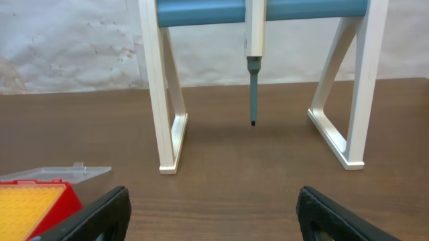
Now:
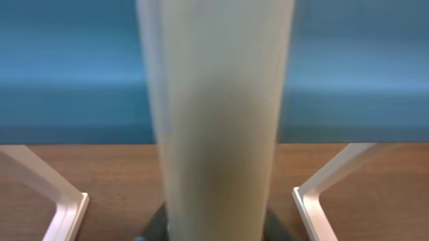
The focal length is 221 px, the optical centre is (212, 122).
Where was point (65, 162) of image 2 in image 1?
[170, 105]
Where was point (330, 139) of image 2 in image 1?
[297, 16]
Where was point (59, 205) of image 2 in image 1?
[176, 113]
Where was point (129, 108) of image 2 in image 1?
[242, 9]
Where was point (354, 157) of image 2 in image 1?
[332, 58]
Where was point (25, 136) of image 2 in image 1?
[217, 20]
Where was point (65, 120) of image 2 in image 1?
[227, 14]
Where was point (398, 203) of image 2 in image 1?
[389, 118]
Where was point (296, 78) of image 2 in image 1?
out of view
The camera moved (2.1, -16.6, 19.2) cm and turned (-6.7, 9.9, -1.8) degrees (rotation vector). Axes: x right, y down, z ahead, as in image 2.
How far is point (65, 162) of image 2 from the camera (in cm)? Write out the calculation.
Same point in image 1: (170, 105)
Lens distortion: small
With the camera's turn undone = (170, 105) rotated by (6.7, -9.9, 1.8) degrees = (129, 75)
Parallax in y = 75 - 162 = -87 px
Pixels from centre = 75 - 122 = -47 px
Depth = (focal length × move down - pixels from centre × move ahead) / parallax = (221 × (-16.6) - (-47) × 19.2) / (-87) = (-3668.6 - (-902.4)) / (-87) = -2766.2 / (-87) = 31.8 cm
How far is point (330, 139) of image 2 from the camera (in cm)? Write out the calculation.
Same point in image 1: (297, 16)
Lens distortion: small
With the camera's turn undone = (297, 16) rotated by (6.7, -9.9, 1.8) degrees = (263, -9)
Parallax in y = -9 - 139 = -148 px
Pixels from centre = -9 - 122 = -131 px
Depth = (focal length × move down - pixels from centre × move ahead) / parallax = (221 × (-16.6) - (-131) × 19.2) / (-148) = (-3668.6 - (-2515.2)) / (-148) = -1153.4 / (-148) = 7.8 cm
